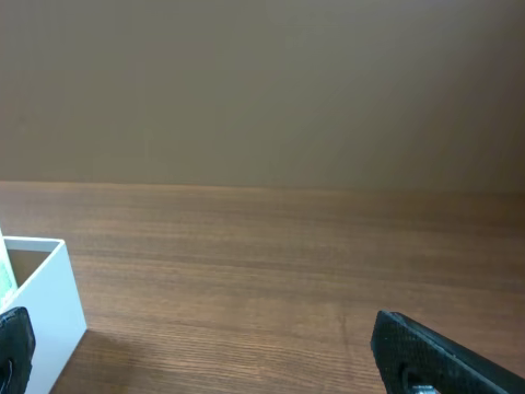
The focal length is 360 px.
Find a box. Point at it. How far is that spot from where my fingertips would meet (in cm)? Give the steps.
Where the fingertips would meet: at (211, 326), depth ≈ 9.5 cm
Box: at (48, 296), depth ≈ 27.4 cm
Forward = object depth − fingertip depth = 27.4 − 9.5 = 17.9 cm
Right of the fingertips ≈ -12.7 cm
Down from the fingertips ≈ 4.3 cm
Distance = √(forward² + right² + down²) = √(17.9² + (-12.7)² + 4.3²) = 22.4 cm
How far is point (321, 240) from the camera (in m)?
0.469
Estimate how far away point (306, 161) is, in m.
0.593
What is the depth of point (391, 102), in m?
0.533
